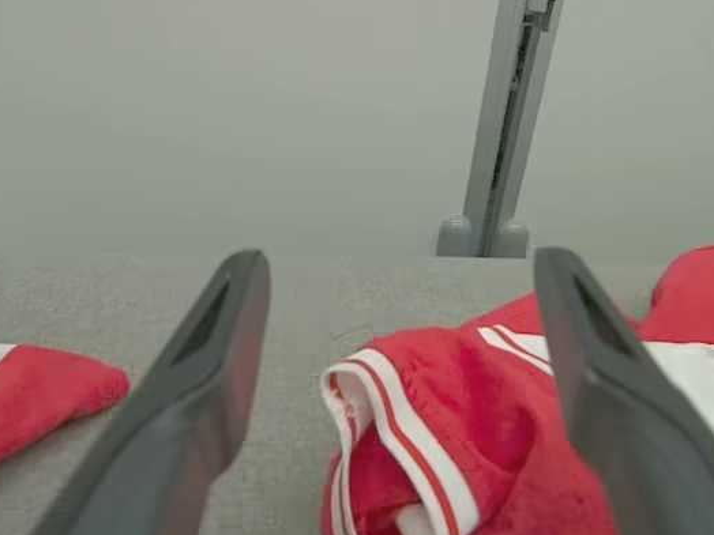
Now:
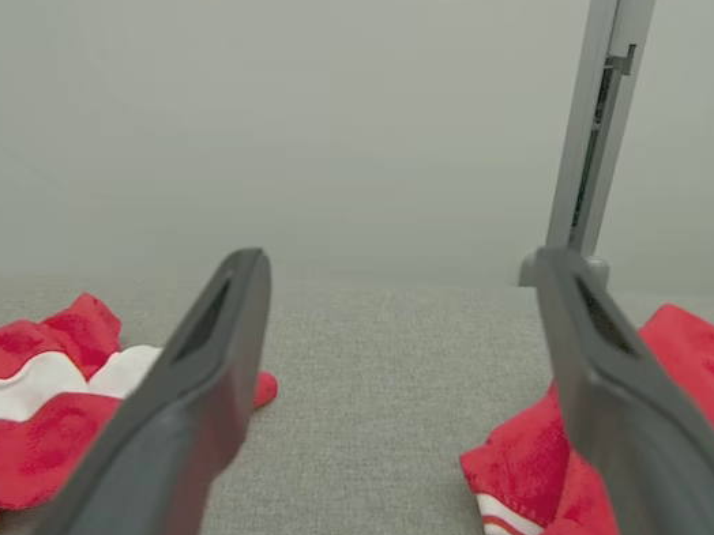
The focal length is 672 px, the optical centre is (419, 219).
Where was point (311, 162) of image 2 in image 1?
[210, 124]
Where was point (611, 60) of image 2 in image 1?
[529, 16]
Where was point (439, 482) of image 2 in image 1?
[310, 491]
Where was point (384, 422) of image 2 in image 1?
[253, 420]
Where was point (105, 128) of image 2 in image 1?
out of view
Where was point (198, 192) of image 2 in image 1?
[85, 157]
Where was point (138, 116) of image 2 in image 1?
[11, 73]
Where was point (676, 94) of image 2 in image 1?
[596, 53]
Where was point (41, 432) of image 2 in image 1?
out of view
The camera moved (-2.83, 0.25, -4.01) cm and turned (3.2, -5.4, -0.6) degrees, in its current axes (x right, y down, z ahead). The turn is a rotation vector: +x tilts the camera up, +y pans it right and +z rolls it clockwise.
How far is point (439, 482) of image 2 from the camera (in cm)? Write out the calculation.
Match in image 1: (310, 491)
Lens distortion: small
With the camera's turn undone = (310, 491) rotated by (-3.2, 5.4, 0.6) degrees = (369, 532)
Parallax in x = 369 - 439 = -70 px
Pixels from centre = 369 - 419 = -50 px
Depth = (focal length * move right - pixels from centre * move ahead) / parallax = (672 * (-2.83) - (-50) * (-4.01)) / (-70) = (-1901.76 - 200.5) / (-70) = -2102.26 / (-70) = 30.0 cm
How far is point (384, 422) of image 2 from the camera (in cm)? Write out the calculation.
Match in image 1: (253, 420)
Lens distortion: small
With the camera's turn undone = (253, 420) rotated by (-3.2, 5.4, 0.6) degrees = (314, 456)
Parallax in x = 314 - 384 = -70 px
Pixels from centre = 314 - 419 = -105 px
Depth = (focal length * move right - pixels from centre * move ahead) / parallax = (672 * (-2.83) - (-105) * (-4.01)) / (-70) = (-1901.76 - 421.05) / (-70) = -2322.81 / (-70) = 33.2 cm
